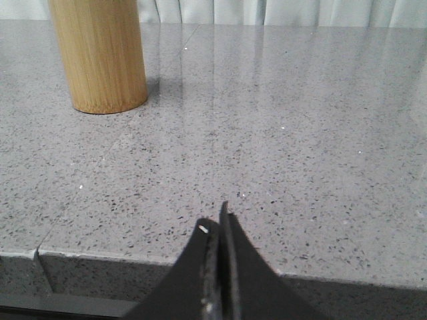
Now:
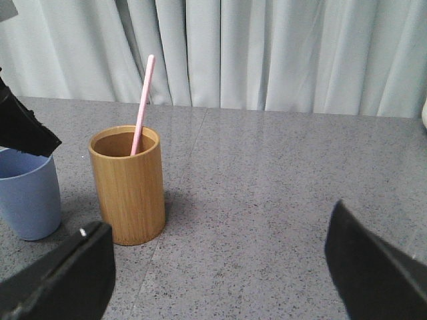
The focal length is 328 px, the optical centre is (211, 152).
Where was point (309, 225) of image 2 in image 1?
[321, 97]
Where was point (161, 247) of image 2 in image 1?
[140, 115]
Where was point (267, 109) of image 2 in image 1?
[266, 24]
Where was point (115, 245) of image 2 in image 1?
[84, 113]
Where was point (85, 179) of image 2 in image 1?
[53, 69]
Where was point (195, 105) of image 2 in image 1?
[185, 22]
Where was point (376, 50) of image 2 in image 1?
out of view
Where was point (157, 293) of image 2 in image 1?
[133, 149]
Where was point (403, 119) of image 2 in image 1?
[419, 29]
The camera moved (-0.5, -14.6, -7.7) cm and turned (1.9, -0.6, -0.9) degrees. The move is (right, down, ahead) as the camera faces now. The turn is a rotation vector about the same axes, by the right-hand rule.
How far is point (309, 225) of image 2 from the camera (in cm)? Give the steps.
Match in image 1: (321, 97)
Lens distortion: small
Without the rotation = (321, 97) rotated by (-1.9, 0.6, 0.9) degrees = (325, 110)
Parallax in y = 110 - 225 = -115 px
Pixels from centre = 110 - 152 = -42 px
Depth = (focal length × move down - pixels from centre × move ahead) / parallax = (328 × (-14.6) - (-42) × (-7.7)) / (-115) = (-4788.8 - 323.4) / (-115) = -5112.2 / (-115) = 44.5 cm
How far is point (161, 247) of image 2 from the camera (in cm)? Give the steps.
Match in image 1: (140, 115)
Lens distortion: small
Without the rotation = (140, 115) rotated by (-1.9, 0.6, 0.9) degrees = (144, 125)
Parallax in y = 125 - 247 = -122 px
Pixels from centre = 125 - 152 = -27 px
Depth = (focal length × move down - pixels from centre × move ahead) / parallax = (328 × (-14.6) - (-27) × (-7.7)) / (-122) = (-4788.8 - 207.9) / (-122) = -4996.7 / (-122) = 41.0 cm
